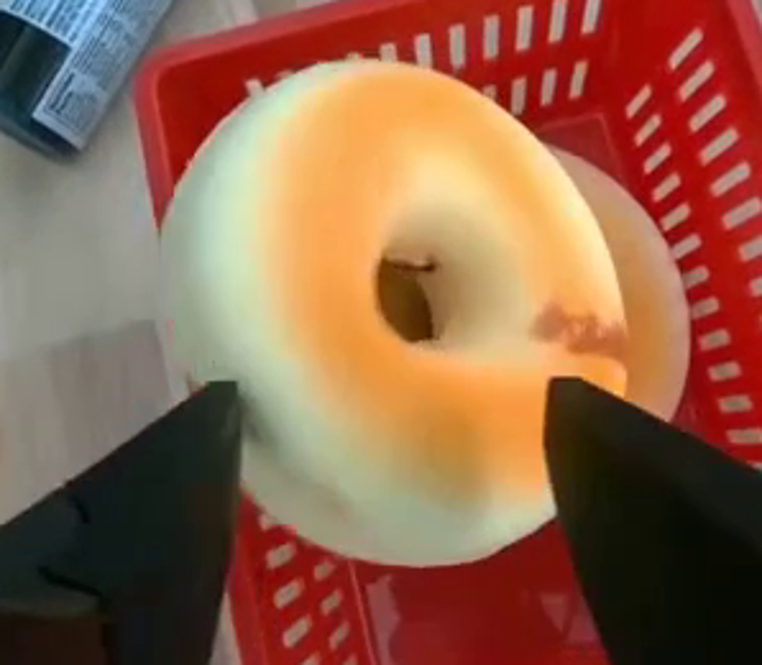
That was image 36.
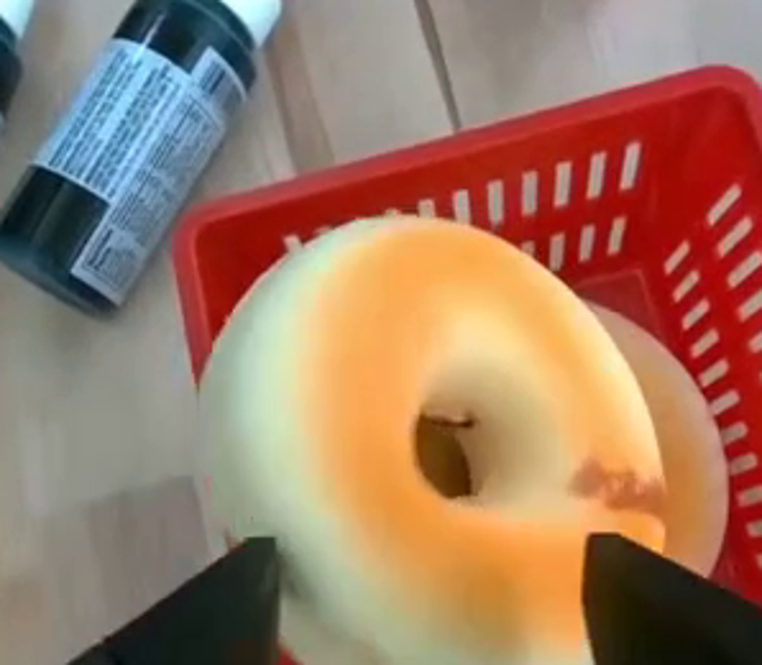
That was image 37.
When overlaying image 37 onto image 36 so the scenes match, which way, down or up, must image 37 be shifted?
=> Up.
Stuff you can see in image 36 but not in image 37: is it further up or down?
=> Down.
